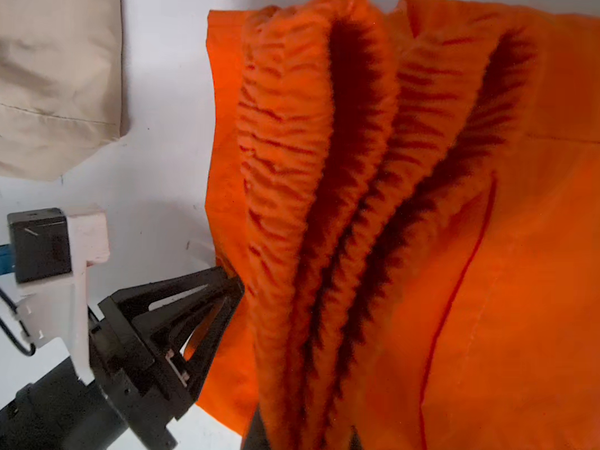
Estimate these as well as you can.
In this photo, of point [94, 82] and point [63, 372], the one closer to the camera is point [63, 372].
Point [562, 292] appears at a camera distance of 21.8 centimeters.
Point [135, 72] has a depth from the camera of 32.2 centimeters.
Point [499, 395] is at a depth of 23.5 centimeters.
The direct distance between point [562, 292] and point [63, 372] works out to 29.2 centimeters.
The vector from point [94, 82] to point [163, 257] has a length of 15.2 centimeters.
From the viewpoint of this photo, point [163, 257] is 33.7 centimeters away.
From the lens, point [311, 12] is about 6.1 centimeters away.
